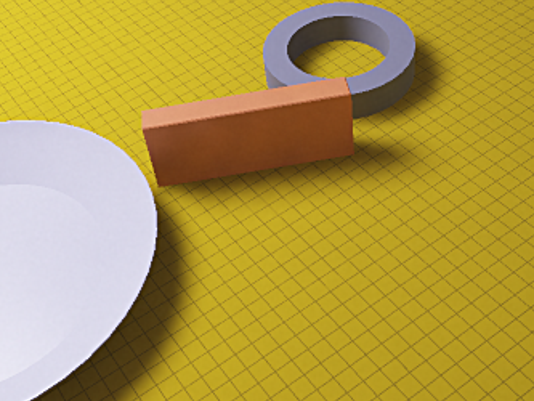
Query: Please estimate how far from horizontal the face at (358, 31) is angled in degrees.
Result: 90
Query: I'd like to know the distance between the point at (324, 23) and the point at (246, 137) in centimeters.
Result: 15.0
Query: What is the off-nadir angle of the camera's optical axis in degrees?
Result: 43
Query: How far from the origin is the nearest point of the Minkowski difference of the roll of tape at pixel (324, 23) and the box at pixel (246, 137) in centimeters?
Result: 1.7
